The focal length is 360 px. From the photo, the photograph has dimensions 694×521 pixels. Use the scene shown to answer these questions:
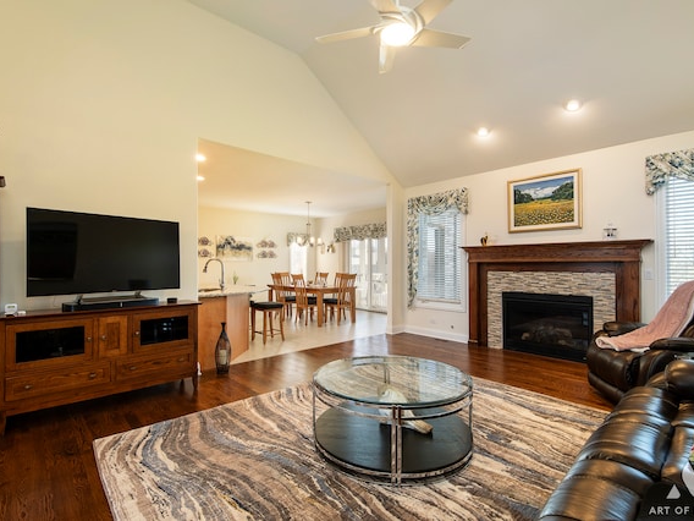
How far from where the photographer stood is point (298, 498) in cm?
179

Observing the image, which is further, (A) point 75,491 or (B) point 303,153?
(B) point 303,153

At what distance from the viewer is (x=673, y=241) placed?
3861mm

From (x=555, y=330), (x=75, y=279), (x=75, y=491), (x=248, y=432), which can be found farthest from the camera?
(x=555, y=330)

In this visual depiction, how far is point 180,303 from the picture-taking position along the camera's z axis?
3308 mm

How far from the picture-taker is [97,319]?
284cm

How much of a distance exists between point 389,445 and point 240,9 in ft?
14.2

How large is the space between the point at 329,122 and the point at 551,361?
14.0 ft

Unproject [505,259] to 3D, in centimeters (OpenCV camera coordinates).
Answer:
(221, -1, 504)

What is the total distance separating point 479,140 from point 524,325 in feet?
8.58

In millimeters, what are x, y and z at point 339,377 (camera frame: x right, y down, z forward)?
(-55, 787, 2426)

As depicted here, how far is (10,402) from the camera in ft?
8.20

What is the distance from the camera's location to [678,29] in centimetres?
300

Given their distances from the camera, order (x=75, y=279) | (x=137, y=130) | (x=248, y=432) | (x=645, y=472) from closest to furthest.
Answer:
(x=645, y=472) → (x=248, y=432) → (x=75, y=279) → (x=137, y=130)

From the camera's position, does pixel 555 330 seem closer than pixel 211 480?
No

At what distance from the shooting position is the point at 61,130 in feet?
10.1

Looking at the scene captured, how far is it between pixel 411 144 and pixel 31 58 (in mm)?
4255

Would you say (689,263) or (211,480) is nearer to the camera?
(211,480)

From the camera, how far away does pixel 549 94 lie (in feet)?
12.8

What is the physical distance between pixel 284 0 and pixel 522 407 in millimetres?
4409

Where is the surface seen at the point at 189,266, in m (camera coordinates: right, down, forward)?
(-1.65, 0.06, 3.78)

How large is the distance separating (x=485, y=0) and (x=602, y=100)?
65.1 inches

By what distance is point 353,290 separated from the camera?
7.46 metres
